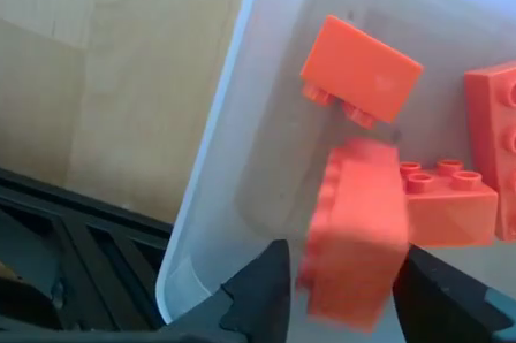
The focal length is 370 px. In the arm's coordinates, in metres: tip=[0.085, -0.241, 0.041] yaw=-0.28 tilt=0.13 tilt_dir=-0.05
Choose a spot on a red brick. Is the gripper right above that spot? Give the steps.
Red brick: pixel (355, 248)
Going straight down, the gripper lands at: (335, 258)
Offset right in the picture: about 0.000 m
Offset up in the picture: about 0.014 m
Picture right, in the arm's axes = (cos(yaw), sin(yaw)) = (cos(-0.28), sin(-0.28)) = (0.961, -0.276)
Picture up, in the arm's axes = (-sin(yaw), cos(yaw)) = (0.276, 0.961)
Move = offset right * picture right + offset up * picture up = 0.000 * (0.961, -0.276) + 0.014 * (0.276, 0.961) = (0.004, 0.013) m
Target = tip + move = (0.085, -0.241) + (0.004, 0.013) = (0.089, -0.228) m
Length of the move = sqrt(0.004^2 + 0.013^2) = 0.014 m
Lined up (within 0.02 m)? 0.014 < 0.02, so yes
